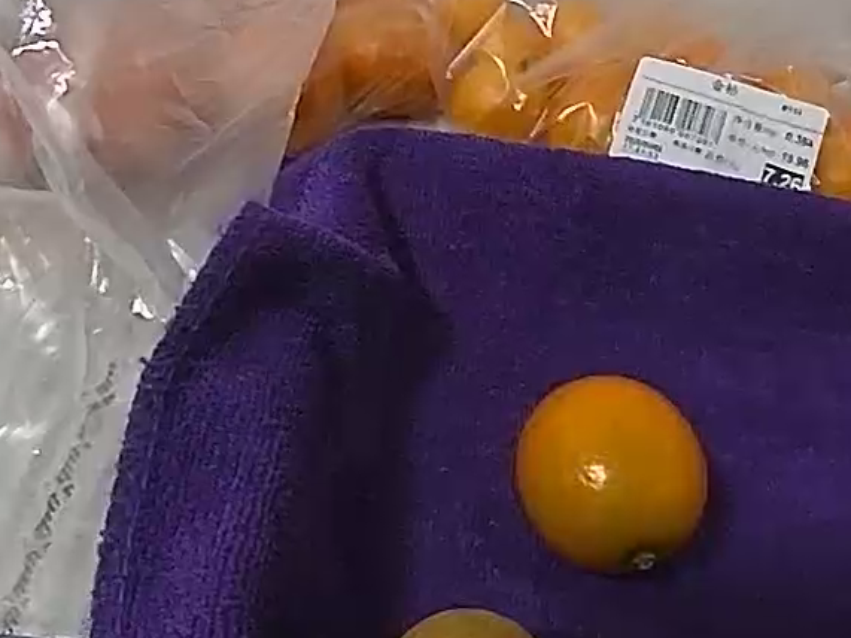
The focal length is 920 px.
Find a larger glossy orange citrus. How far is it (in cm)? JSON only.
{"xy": [610, 464], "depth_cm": 14.6}
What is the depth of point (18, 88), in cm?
17.8
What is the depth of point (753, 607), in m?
0.161
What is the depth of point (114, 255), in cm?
18.0
